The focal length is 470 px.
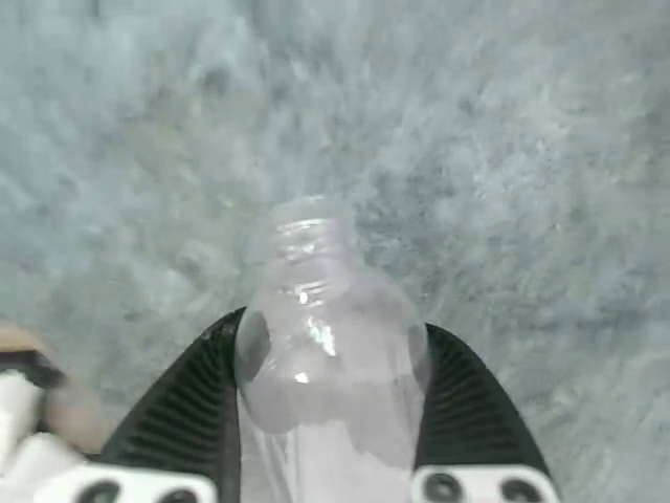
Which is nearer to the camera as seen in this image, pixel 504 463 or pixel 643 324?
pixel 504 463

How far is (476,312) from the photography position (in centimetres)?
14.5

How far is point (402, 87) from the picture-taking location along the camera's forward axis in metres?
0.117

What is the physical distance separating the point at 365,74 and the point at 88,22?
67 mm

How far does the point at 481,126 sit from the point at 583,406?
0.104 meters

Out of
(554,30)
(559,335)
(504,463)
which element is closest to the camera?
(504,463)

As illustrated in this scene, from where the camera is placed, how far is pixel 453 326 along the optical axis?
5.79 inches

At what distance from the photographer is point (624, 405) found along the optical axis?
161 mm

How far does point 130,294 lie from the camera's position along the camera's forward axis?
0.471ft

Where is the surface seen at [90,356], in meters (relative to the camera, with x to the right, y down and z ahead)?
(-0.082, 0.034, 0.154)

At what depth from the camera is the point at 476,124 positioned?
121 mm

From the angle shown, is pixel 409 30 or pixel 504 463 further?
pixel 409 30

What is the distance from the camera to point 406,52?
0.114 m

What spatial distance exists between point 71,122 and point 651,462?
218 mm

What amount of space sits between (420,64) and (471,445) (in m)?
0.086

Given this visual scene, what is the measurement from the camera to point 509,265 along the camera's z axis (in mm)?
138

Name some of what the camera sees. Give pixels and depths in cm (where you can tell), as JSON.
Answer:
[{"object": "uncapped bottle", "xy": [313, 267], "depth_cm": 12.5}, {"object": "open-necked bottle", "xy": [330, 366]}]

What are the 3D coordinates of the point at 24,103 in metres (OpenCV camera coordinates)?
(-0.081, -0.038, 0.120)
